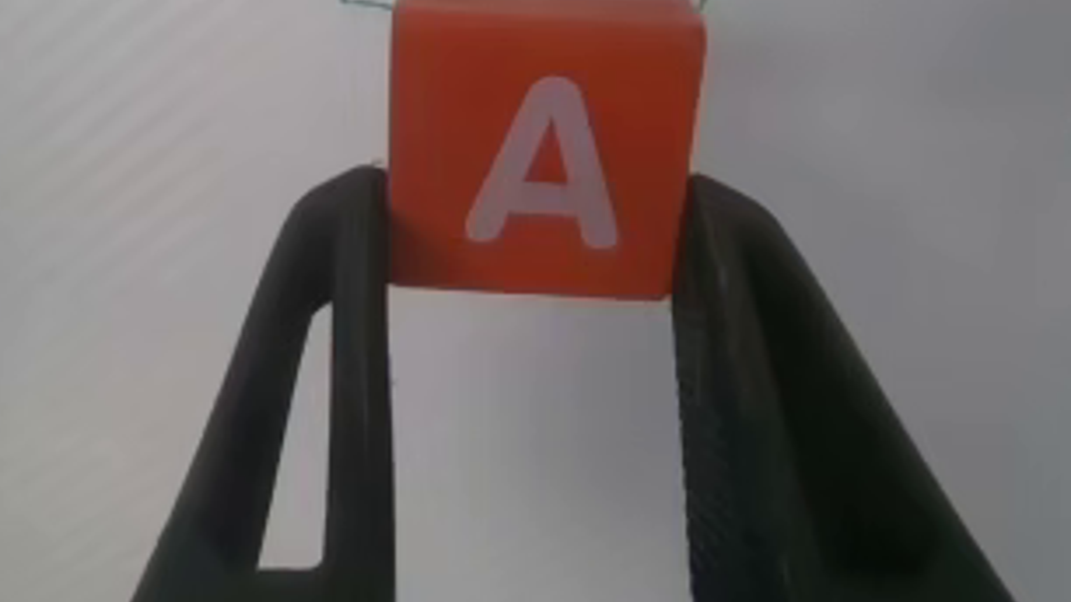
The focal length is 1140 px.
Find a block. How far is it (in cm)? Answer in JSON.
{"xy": [544, 75], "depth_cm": 11.1}
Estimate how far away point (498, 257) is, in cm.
11.9
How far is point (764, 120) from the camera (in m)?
0.180
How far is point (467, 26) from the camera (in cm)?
10.9
